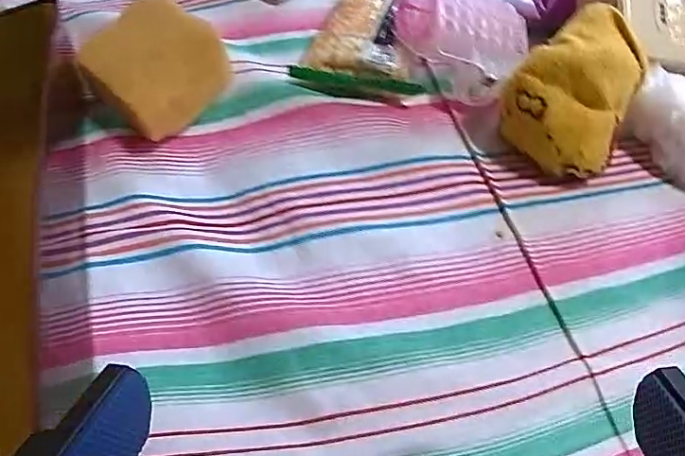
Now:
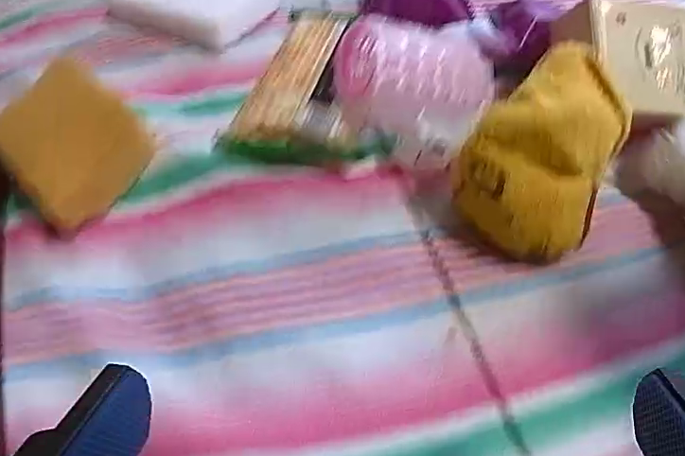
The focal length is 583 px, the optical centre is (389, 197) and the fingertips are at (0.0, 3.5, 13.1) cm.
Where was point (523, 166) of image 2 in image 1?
[560, 96]
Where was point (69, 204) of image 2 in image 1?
[159, 118]
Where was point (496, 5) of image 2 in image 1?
out of view
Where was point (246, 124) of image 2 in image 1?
[317, 59]
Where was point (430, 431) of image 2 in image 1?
[486, 310]
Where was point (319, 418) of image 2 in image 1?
[387, 296]
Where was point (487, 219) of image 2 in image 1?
[529, 140]
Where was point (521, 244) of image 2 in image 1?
[557, 161]
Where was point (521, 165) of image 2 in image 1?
[559, 95]
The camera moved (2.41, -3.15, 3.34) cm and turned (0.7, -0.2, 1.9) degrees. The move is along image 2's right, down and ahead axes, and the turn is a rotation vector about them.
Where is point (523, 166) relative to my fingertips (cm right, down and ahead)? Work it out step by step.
Same point in image 1: (560, 96)
Lens distortion: too large to triangulate
Depth by eye ≈ 20.0 cm
Right of the camera = (x − centre x) × depth ÷ focal length = (523 − 389) × 20.0 ÷ 583 = 4.6 cm
Down from the camera = (y − centre y) × depth ÷ focal length = (166 − 197) × 20.0 ÷ 583 = -1.1 cm
From the fingertips = (right, down, depth) − fingertips = (4.6, -1.1, 20.0) − (0.0, 3.5, 13.1) = (4.6, -4.6, 6.9) cm
Would the fingertips close on that exact spot? no
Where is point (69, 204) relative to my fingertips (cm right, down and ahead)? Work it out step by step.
Same point in image 1: (159, 118)
Lens distortion: too large to triangulate
Depth by eye ≈ 20.0 cm
Right of the camera ≈ -12.3 cm
Down from the camera ≈ 0.3 cm
From the fingertips = (right, down, depth) − fingertips = (-12.3, 0.3, 20.0) − (0.0, 3.5, 13.1) = (-12.3, -3.2, 6.9) cm
Would the fingertips close on that exact spot? no
